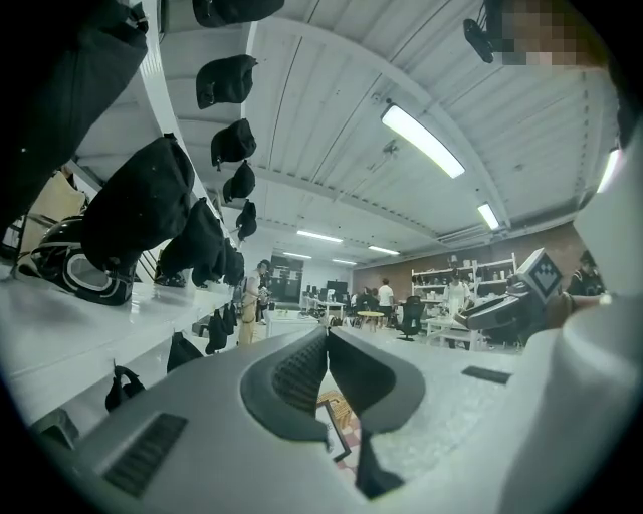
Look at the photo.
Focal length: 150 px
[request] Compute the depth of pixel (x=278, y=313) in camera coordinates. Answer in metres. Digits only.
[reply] 1.90
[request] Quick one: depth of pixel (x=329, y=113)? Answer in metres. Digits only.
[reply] 1.25
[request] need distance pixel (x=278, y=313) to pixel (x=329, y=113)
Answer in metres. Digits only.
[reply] 2.45
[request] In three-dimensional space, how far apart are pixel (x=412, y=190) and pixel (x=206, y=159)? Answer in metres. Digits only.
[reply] 2.74
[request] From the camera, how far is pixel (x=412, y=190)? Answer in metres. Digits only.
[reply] 2.23
